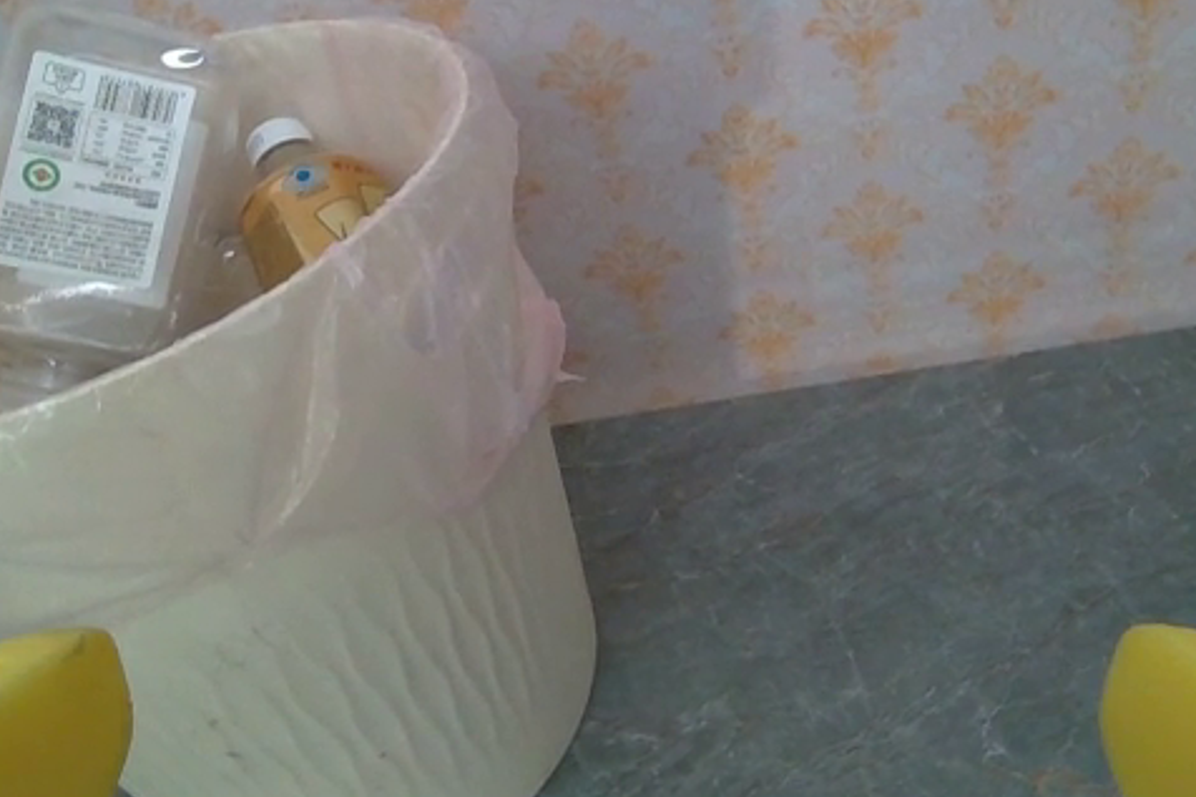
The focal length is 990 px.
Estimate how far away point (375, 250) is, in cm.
26.4
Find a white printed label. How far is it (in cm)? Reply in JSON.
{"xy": [94, 154], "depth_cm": 38.3}
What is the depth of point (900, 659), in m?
0.458
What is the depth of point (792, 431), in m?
0.589
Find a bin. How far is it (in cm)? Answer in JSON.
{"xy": [307, 519], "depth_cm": 28.1}
